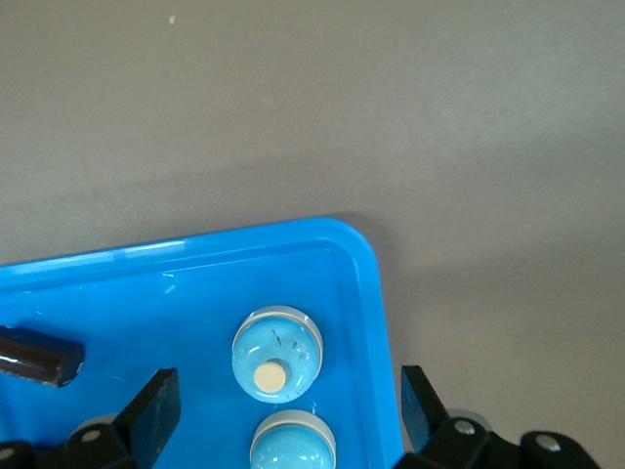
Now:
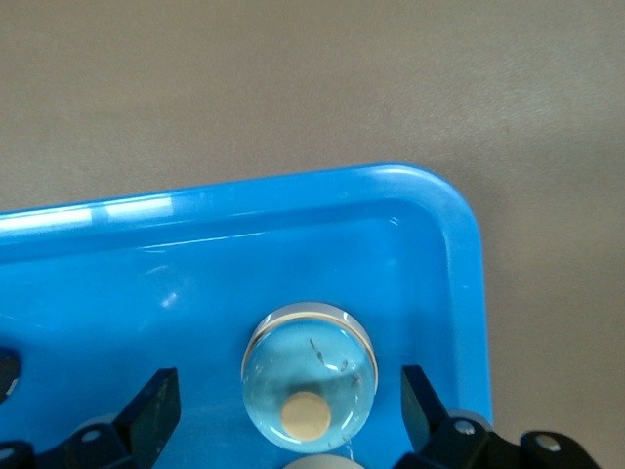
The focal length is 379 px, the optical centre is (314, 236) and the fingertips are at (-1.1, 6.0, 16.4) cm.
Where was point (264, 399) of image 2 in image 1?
[245, 369]
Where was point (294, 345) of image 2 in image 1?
[262, 334]
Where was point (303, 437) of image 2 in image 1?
[269, 390]
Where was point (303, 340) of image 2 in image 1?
[268, 331]
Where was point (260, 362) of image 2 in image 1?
[242, 346]
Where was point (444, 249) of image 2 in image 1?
[355, 272]
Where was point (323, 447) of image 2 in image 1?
[284, 398]
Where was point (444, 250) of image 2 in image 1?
[355, 272]
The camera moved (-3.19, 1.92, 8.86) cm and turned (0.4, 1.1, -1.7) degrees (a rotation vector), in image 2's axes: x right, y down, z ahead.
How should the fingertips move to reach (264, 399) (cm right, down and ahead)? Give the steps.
In image 1: (245, 369)
Lens distortion: small
Without the rotation = (245, 369) rotated by (-0.4, -1.1, 1.7) degrees = (233, 370)
Shift in x = 233 - 264 = -31 px
Pixels from centre = 233 - 314 = -81 px
Depth = (focal length × move right - pixels from centre × move ahead) / shift = (379 × (-3.19) - (-81) × 8.86) / (-31) = (-1209.01 - (-717.66)) / (-31) = -491.35 / (-31) = 15.9 cm
Right of the camera = (x - centre x) × depth / focal length = (264 - 314) × 15.9 / 379 = -2.1 cm
Down from the camera = (y - centre y) × depth / focal length = (399 - 236) × 15.9 / 379 = 6.8 cm
Offset = (right, down, depth) - fingertips = (-2.1, 6.8, 15.9) - (-1.1, 6.0, 16.4) = (-1.0, 0.8, -0.5) cm
Would closing now pinch that exact spot? yes
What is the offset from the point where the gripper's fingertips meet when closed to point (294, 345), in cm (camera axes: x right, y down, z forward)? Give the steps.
In image 1: (262, 334)
Lens distortion: small
Without the rotation = (262, 334) rotated by (-0.4, -1.1, 1.7) degrees = (252, 335)
Shift in x = 252 - 294 = -42 px
Pixels from centre = 252 - 314 = -62 px
Depth = (focal length × move right - pixels from centre × move ahead) / shift = (379 × (-3.19) - (-62) × 8.86) / (-42) = (-1209.01 - (-549.32)) / (-42) = -659.69 / (-42) = 15.7 cm
Right of the camera = (x - centre x) × depth / focal length = (294 - 314) × 15.7 / 379 = -0.8 cm
Down from the camera = (y - centre y) × depth / focal length = (345 - 236) × 15.7 / 379 = 4.5 cm
Offset = (right, down, depth) - fingertips = (-0.8, 4.5, 15.7) - (-1.1, 6.0, 16.4) = (0.3, -1.5, -0.7) cm
Would closing now pinch that exact spot? maybe
